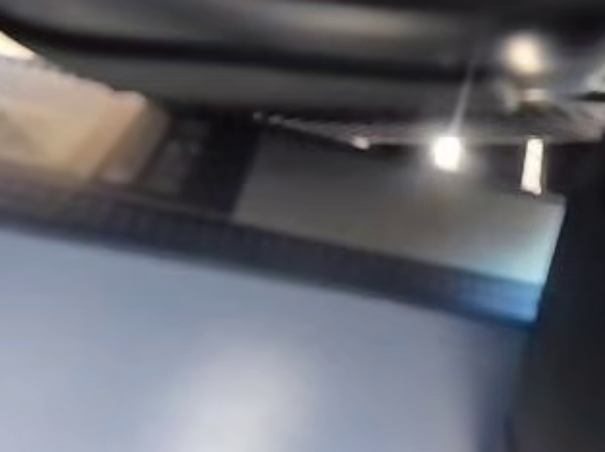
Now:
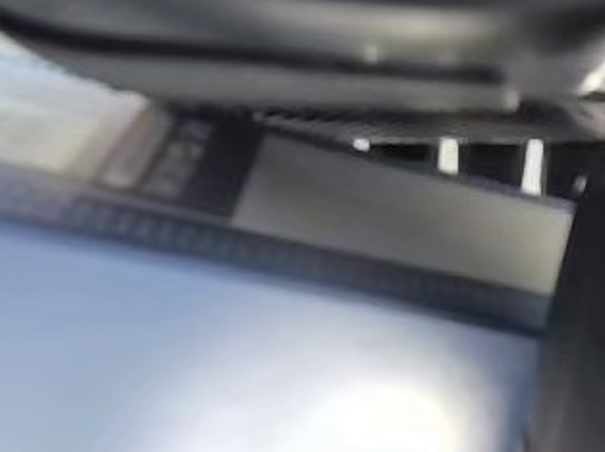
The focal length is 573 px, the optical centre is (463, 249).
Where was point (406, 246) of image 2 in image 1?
moved
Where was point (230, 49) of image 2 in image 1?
on the gripper
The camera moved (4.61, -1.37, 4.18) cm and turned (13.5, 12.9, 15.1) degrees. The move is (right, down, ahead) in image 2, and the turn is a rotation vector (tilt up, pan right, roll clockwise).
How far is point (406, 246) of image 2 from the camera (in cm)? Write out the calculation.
Match in image 1: it moved, so can't triangulate
Depth ≈ 8.7 cm
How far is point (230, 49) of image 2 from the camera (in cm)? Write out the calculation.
Match in image 1: it moves with the camera, so can't triangulate
Depth ≈ 5.2 cm
